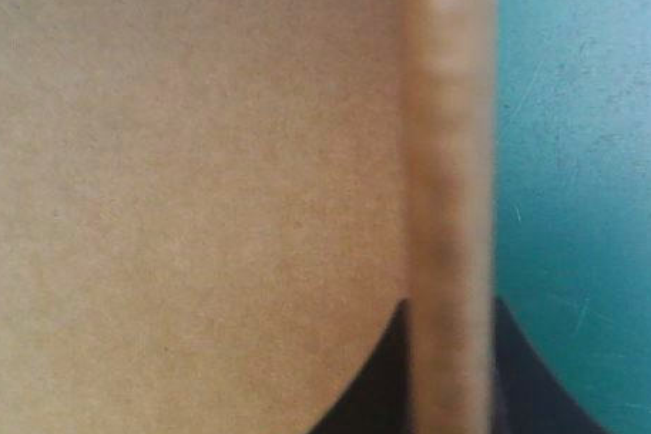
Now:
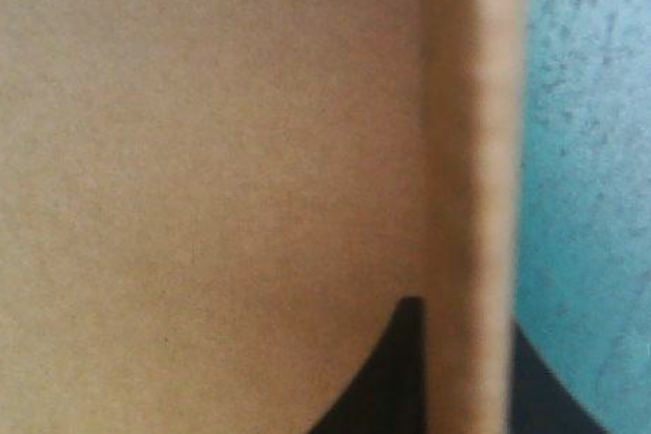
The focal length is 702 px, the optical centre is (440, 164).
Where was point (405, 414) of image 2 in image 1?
on the gripper
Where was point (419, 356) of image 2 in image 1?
on the gripper
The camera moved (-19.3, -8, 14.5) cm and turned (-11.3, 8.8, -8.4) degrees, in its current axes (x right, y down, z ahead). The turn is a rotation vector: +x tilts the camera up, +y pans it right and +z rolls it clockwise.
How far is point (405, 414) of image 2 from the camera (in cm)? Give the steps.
Same point in image 1: it moves with the camera, so can't triangulate
Depth by eye ≈ 8.2 cm
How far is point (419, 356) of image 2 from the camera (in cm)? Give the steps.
Same point in image 1: it moves with the camera, so can't triangulate
Depth by eye ≈ 9.7 cm
